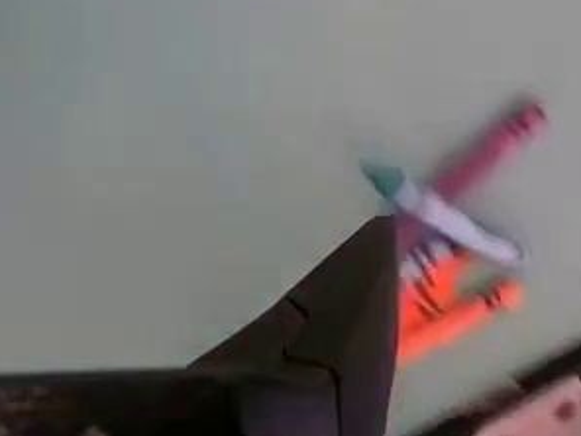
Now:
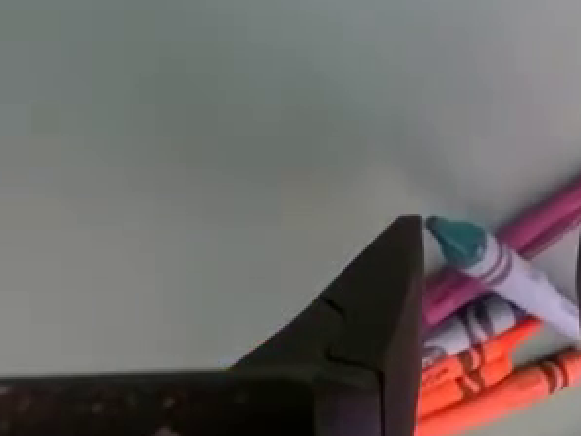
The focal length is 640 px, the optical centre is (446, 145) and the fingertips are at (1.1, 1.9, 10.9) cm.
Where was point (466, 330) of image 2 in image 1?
[415, 261]
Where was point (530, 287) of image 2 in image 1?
[453, 220]
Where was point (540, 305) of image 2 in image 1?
[464, 235]
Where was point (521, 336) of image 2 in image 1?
[458, 266]
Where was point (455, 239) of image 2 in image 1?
[385, 180]
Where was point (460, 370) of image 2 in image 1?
[418, 295]
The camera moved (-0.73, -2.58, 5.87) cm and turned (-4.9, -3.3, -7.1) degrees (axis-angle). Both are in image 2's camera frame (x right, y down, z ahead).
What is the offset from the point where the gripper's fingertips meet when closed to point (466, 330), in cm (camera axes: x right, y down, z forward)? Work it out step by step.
Match in image 1: (415, 261)
Lens distortion: small
With the camera's turn undone = (415, 261) rotated by (4.9, 3.3, 7.1) degrees = (441, 203)
Shift in y = 203 - 330 = -127 px
Pixels from centre = 203 - 145 = 58 px
Depth = (focal length · move down - pixels from centre · move ahead) / shift = (640 · (-2.58) - 58 · 5.87) / (-127) = (-1651.2 - 340.46) / (-127) = -1991.66 / (-127) = 15.7 cm
Right of the camera = (x - centre x) · depth / focal length = (466 - 446) · 15.7 / 640 = 0.5 cm
Down from the camera = (y - centre y) · depth / focal length = (330 - 145) · 15.7 / 640 = 4.5 cm
From the fingertips = (right, down, depth) - fingertips = (0.5, 4.5, 15.7) - (1.1, 1.9, 10.9) = (-0.6, 2.6, 4.8) cm
Between the fingers? no
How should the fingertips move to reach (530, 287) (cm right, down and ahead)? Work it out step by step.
Match in image 1: (453, 220)
Lens distortion: small
With the camera's turn undone = (453, 220) rotated by (4.9, 3.3, 7.1) degrees = (484, 168)
Shift in y = 168 - 287 = -119 px
Pixels from centre = 168 - 145 = 23 px
Depth = (focal length · move down - pixels from centre · move ahead) / shift = (640 · (-2.58) - 23 · 5.87) / (-119) = (-1651.2 - 135.01) / (-119) = -1786.21 / (-119) = 15.0 cm
Right of the camera = (x - centre x) · depth / focal length = (530 - 446) · 15.0 / 640 = 2.0 cm
Down from the camera = (y - centre y) · depth / focal length = (287 - 145) · 15.0 / 640 = 3.3 cm
From the fingertips = (right, down, depth) - fingertips = (2.0, 3.3, 15.0) - (1.1, 1.9, 10.9) = (0.9, 1.4, 4.1) cm
Between the fingers? no
